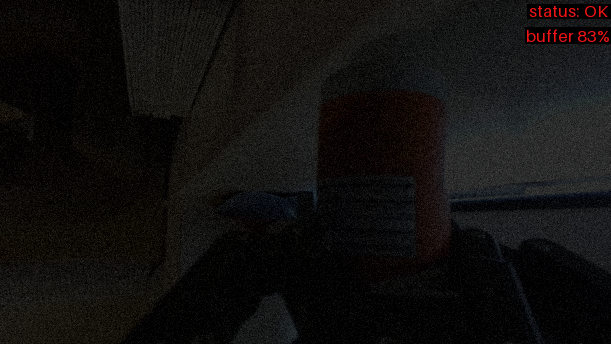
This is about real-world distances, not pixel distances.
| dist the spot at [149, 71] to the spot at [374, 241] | 559 mm. |
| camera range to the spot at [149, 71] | 567 mm. |
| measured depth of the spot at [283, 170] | 462 mm. |
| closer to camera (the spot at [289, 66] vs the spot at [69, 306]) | The spot at [289, 66]. |
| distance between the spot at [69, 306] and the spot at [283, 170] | 1519 mm. |
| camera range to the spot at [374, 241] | 119 mm. |
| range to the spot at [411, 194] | 121 mm. |
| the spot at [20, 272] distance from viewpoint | 1272 mm. |
